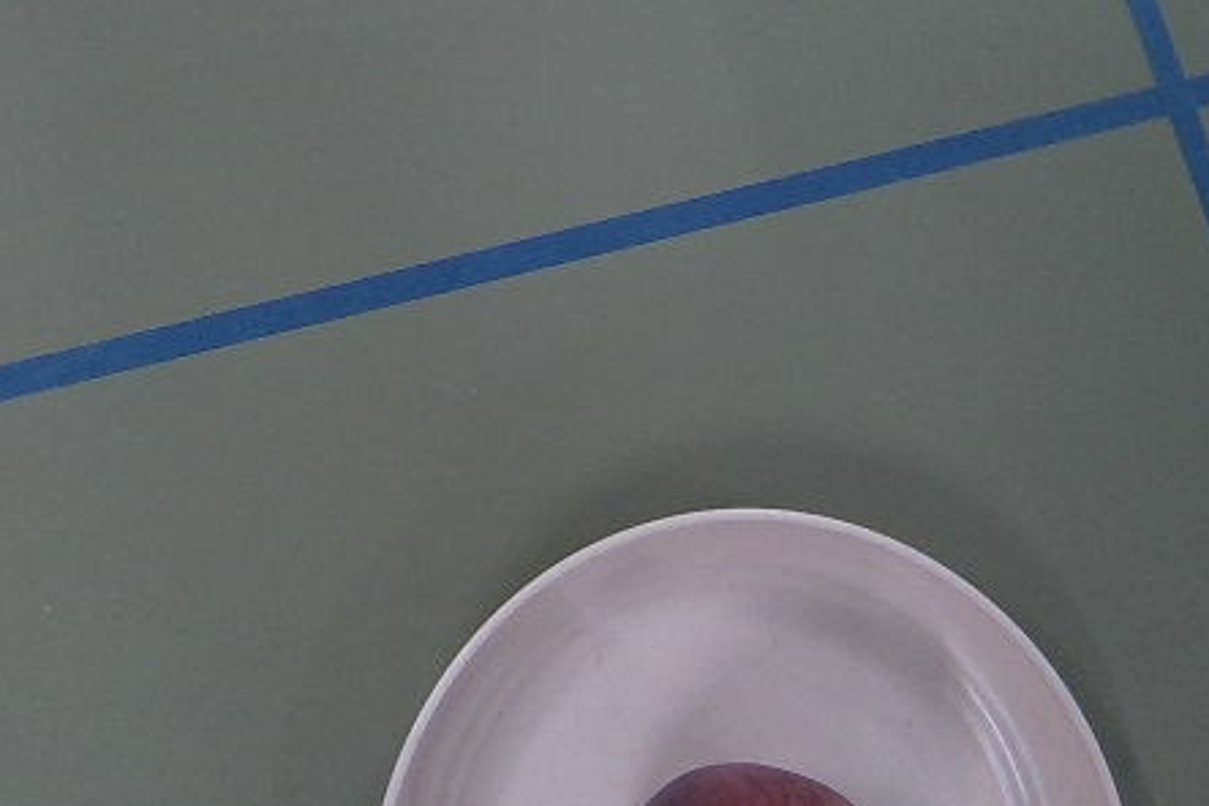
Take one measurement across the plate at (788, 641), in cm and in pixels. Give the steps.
Actual size ≈ 17.9 cm
Opposite edges: (420, 718), (1082, 718)
Size in the image = 1082 - 420 = 662 px
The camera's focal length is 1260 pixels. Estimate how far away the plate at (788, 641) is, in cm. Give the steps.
Distance = focal length * actual size / size in the image = 1260 * 17.9 / 662 = 34.1 cm
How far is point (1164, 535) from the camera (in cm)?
37.8
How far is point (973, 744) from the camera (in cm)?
35.5
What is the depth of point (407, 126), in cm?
38.6
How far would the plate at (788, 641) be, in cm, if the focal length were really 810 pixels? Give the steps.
Distance = focal length * actual size / size in the image = 810 * 17.9 / 662 = 21.9 cm
